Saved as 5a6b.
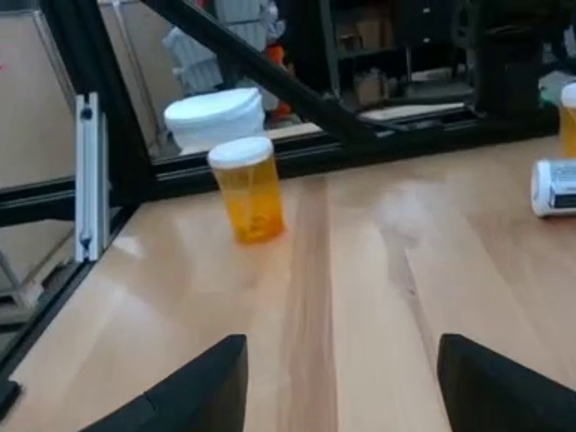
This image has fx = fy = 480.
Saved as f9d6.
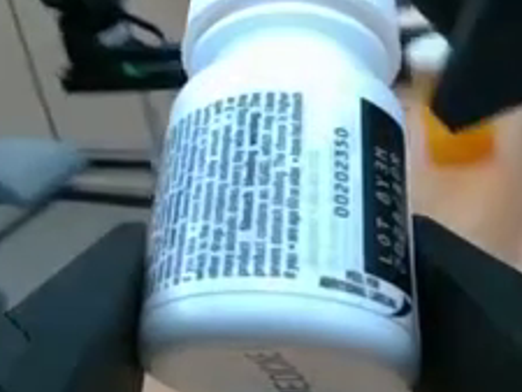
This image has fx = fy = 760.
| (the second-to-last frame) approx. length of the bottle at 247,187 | 3 inches |
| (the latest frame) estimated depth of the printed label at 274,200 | 3 inches |
